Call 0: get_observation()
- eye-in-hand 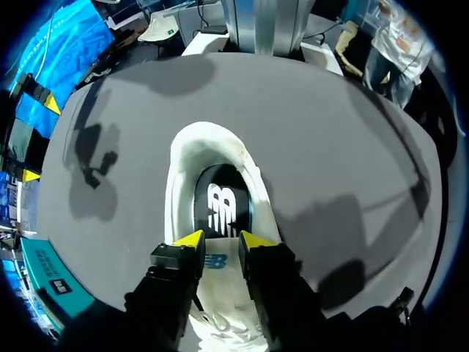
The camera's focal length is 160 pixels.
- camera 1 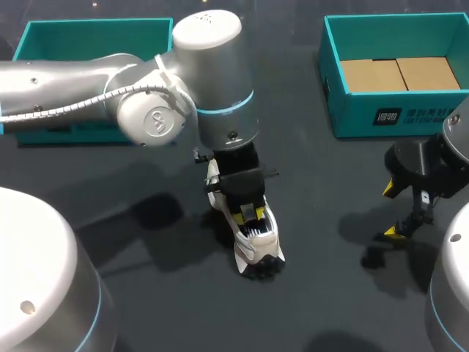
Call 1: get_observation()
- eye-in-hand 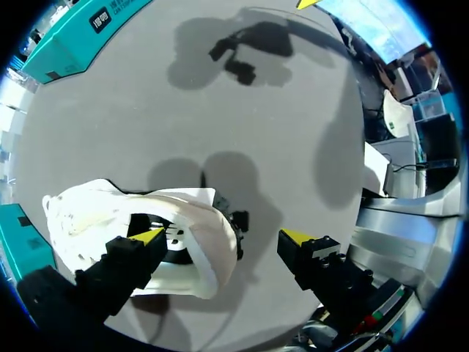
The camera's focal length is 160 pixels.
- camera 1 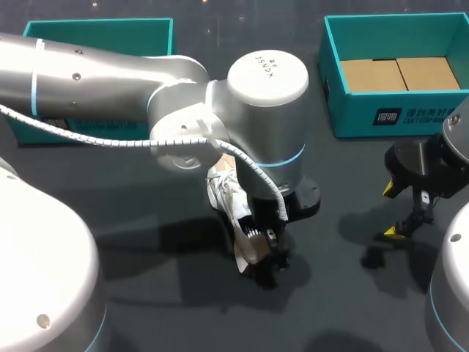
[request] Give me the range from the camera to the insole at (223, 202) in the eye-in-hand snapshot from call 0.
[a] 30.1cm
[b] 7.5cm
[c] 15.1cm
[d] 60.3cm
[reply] [c] 15.1cm
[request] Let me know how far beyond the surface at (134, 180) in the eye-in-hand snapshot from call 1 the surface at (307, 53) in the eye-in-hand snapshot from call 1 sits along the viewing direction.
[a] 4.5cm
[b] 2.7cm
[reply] [a] 4.5cm
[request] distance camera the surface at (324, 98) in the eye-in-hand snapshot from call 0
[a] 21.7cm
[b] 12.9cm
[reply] [a] 21.7cm
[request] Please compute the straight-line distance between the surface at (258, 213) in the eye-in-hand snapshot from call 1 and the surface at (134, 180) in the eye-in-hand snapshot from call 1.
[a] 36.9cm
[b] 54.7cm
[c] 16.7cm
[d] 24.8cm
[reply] [c] 16.7cm
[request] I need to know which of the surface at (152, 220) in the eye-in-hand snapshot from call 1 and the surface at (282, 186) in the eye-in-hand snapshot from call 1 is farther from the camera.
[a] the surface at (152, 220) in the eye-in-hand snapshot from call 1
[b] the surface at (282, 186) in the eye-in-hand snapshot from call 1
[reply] [b] the surface at (282, 186) in the eye-in-hand snapshot from call 1
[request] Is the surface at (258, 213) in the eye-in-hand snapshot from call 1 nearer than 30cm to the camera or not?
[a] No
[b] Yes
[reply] [b] Yes
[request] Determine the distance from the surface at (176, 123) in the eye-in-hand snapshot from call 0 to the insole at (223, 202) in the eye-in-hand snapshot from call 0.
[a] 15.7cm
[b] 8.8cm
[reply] [a] 15.7cm
